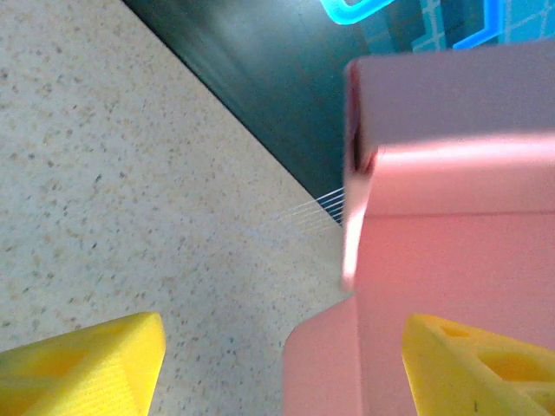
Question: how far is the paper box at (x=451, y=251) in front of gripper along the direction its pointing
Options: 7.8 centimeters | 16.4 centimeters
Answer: 7.8 centimeters

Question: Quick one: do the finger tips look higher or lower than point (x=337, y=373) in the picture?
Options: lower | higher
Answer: higher

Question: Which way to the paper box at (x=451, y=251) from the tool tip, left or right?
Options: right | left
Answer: right

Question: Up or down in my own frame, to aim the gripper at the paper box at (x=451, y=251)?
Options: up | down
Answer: down

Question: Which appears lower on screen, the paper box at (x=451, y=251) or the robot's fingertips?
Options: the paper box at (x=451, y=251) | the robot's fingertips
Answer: the robot's fingertips

